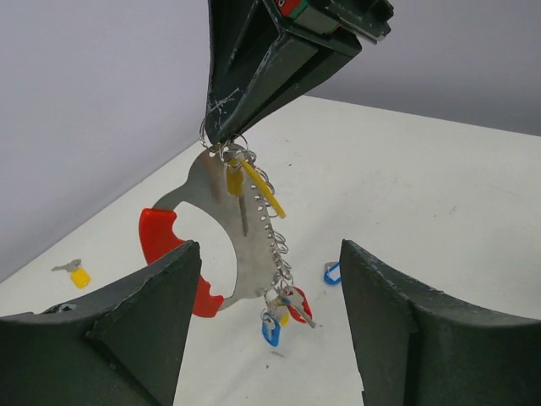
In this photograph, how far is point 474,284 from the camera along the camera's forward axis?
359 millimetres

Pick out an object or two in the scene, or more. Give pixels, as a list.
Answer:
- keyring (215, 194)

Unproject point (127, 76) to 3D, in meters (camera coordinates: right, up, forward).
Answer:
(-0.271, 0.245, 0.621)

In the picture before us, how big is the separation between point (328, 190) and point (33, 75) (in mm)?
503

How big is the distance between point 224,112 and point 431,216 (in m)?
0.362

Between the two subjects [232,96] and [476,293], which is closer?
[232,96]

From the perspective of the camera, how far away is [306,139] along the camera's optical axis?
0.639 m

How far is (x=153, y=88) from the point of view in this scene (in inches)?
26.13

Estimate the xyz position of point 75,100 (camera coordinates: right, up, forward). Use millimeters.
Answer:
(-342, 185, 574)

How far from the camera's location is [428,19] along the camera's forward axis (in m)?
0.554

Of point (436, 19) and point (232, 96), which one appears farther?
point (436, 19)

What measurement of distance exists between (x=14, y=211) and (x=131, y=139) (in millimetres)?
237

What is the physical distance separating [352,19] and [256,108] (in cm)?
6.0

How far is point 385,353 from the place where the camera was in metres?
0.089

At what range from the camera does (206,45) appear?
2.342ft

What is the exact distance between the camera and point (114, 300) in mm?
79

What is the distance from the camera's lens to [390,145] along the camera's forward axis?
1.848 ft

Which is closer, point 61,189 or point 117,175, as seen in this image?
point 61,189
